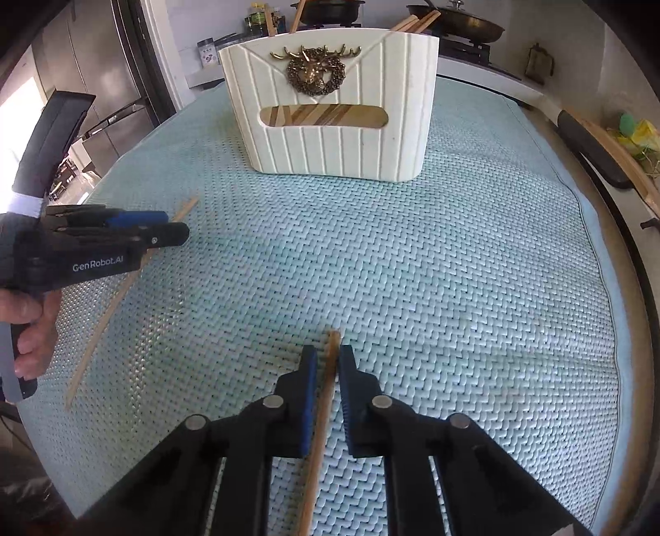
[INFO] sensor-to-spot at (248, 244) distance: 168 millimeters
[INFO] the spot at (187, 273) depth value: 160 millimeters
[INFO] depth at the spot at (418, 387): 114 millimeters
